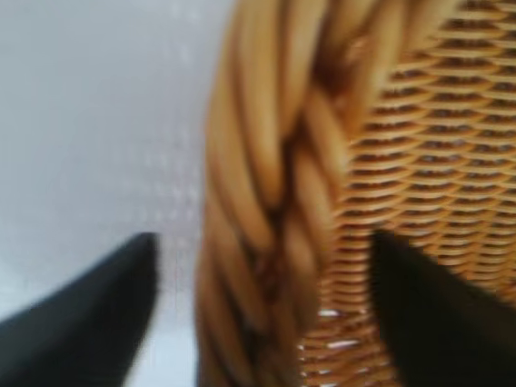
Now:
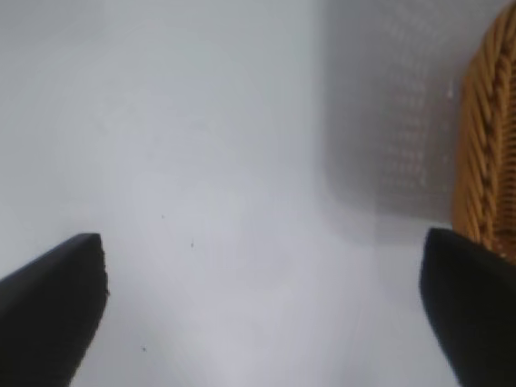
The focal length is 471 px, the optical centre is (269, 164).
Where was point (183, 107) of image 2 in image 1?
out of view
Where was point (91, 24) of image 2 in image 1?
out of view
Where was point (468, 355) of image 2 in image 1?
on the gripper
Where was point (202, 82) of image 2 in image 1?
out of view
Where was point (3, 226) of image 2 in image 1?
out of view
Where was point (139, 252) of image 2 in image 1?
out of view
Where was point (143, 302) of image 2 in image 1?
out of view
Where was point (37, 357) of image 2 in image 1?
on the gripper
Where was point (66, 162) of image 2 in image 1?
out of view
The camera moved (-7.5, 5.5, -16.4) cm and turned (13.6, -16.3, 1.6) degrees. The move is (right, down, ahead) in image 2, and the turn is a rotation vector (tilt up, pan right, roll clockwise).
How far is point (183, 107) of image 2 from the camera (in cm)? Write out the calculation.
Same point in image 1: out of view, so can't triangulate
Depth ≈ 29.9 cm
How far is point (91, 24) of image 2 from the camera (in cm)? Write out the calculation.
Same point in image 1: out of view, so can't triangulate
Depth ≈ 28.3 cm
